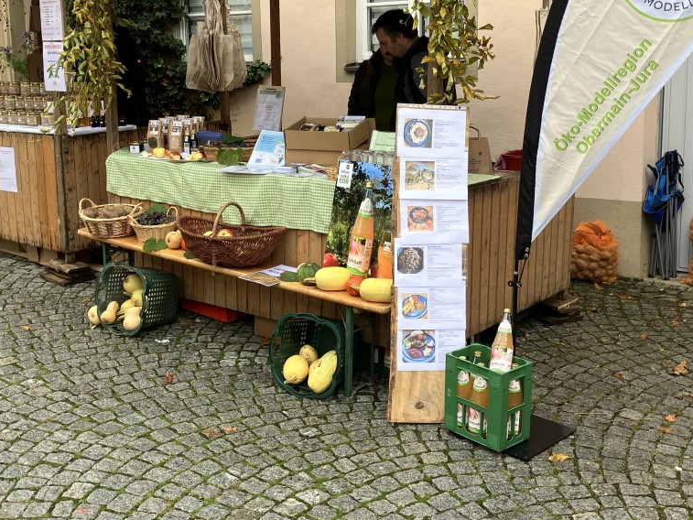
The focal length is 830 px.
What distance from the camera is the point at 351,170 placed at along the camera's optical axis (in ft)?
15.4

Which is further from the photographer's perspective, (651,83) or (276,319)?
(276,319)

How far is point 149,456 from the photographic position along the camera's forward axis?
3971 millimetres

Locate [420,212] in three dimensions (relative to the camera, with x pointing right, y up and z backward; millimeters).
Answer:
(373, 238, -4156)

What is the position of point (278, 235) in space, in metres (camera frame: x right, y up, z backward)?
(-0.41, 0.15, -5.06)

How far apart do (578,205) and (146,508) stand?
4.88 metres

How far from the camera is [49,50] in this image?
6.45 metres

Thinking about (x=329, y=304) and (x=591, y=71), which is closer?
(x=591, y=71)

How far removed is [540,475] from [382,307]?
3.72 feet

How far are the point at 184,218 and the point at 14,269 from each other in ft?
7.99

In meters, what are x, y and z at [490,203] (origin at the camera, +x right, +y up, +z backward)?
(0.85, 0.33, -4.85)

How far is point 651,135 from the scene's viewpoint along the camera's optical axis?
6.78 meters

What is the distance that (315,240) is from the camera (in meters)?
5.03

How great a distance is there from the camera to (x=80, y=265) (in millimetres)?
6824

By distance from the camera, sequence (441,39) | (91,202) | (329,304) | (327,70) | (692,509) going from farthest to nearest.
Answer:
(327,70), (91,202), (329,304), (441,39), (692,509)

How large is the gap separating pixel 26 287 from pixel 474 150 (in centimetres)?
377

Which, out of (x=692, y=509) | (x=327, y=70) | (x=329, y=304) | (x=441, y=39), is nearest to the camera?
(x=692, y=509)

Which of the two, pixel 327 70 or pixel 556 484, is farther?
pixel 327 70

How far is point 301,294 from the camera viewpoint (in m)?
5.06

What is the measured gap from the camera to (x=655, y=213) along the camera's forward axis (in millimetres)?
6789

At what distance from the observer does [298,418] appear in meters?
4.34

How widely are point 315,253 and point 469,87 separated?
4.56 feet

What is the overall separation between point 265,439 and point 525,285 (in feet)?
7.13
